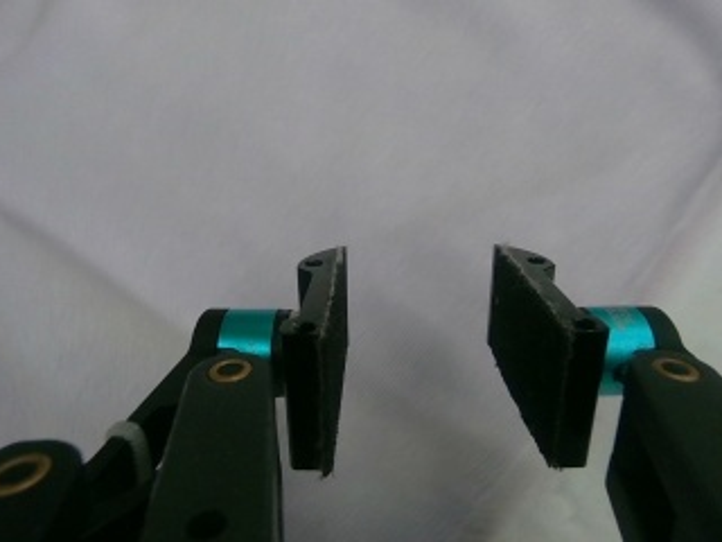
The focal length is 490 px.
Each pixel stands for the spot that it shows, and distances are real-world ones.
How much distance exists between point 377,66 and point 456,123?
4.4cm

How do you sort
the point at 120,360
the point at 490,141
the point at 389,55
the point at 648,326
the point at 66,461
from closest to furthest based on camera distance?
the point at 66,461
the point at 648,326
the point at 120,360
the point at 490,141
the point at 389,55

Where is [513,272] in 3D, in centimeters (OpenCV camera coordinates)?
(2.8, 0.0, 9.1)

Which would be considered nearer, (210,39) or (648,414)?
(648,414)

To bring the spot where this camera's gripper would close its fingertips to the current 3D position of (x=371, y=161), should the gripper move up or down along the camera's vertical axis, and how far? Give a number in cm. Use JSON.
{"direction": "up", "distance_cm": 4.5}

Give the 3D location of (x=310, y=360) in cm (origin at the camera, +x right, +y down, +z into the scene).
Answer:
(-0.7, 1.3, 7.3)

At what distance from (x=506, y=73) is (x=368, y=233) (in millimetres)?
90

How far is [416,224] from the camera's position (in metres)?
0.161

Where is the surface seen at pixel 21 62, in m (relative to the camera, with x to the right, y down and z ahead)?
(-0.152, -0.094, 0.220)

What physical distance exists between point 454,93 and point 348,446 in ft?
0.439

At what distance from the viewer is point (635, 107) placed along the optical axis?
0.176 metres

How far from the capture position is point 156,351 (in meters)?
0.148

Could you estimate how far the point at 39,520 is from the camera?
48 mm

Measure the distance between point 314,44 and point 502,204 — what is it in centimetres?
11.0

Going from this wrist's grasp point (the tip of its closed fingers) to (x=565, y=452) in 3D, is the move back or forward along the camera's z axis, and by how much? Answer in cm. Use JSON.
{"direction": "back", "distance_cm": 3.7}

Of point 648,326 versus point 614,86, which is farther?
point 614,86

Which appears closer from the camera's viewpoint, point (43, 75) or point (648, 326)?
point (648, 326)

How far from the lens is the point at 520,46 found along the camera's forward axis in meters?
0.197

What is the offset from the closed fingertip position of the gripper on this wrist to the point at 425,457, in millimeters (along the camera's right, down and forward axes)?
(6, 42, 15)

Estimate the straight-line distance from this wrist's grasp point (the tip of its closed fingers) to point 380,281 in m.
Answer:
0.041

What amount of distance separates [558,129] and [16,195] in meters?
0.200

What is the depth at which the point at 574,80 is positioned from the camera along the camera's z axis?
18.5cm

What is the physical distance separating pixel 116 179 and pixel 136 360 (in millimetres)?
74

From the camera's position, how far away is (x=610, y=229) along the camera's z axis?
154mm

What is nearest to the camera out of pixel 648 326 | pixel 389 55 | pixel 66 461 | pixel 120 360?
pixel 66 461

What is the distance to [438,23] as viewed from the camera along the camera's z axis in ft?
0.681

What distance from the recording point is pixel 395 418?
5.22 inches
